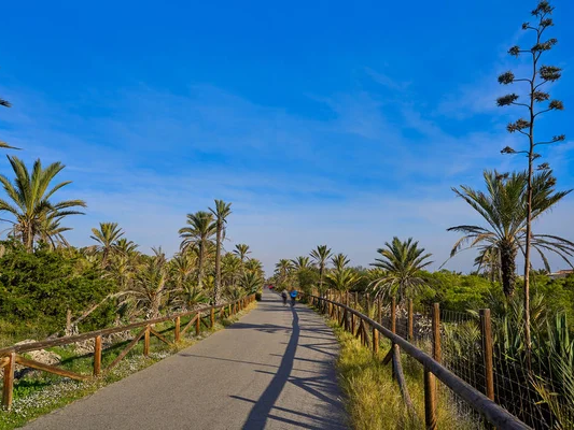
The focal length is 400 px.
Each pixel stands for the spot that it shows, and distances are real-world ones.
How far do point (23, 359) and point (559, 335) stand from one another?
26.0 feet

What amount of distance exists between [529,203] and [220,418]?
786 centimetres

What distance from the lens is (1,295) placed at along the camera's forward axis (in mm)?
12767

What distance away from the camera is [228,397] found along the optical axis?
6.52 m

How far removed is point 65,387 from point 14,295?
803 cm

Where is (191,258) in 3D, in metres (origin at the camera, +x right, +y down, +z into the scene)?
(-9.74, 4.47, 40.61)

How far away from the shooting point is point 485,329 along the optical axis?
4.80 metres

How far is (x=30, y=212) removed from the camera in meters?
17.4

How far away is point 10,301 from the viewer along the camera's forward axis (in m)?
13.0

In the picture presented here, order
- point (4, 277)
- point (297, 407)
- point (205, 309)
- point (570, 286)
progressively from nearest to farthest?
point (297, 407) < point (4, 277) < point (205, 309) < point (570, 286)

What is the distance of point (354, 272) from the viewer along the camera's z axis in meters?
45.5

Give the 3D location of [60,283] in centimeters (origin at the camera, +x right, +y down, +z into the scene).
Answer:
(-816, 248, 1453)

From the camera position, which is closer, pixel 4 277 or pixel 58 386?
pixel 58 386

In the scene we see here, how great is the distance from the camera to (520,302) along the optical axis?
8.52m

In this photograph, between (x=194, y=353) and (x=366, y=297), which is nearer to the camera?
(x=194, y=353)

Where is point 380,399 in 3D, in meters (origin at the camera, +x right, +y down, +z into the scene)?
(1.31, 2.57, 5.47)

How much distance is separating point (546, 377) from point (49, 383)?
355 inches

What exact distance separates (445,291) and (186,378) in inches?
1165

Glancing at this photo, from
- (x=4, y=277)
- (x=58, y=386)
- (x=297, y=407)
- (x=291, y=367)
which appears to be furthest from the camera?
(x=4, y=277)

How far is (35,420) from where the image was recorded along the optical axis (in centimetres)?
549

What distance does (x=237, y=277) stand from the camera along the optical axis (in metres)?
52.5

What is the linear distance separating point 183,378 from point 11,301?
8.44 metres

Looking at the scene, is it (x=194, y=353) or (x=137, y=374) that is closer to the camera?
(x=137, y=374)
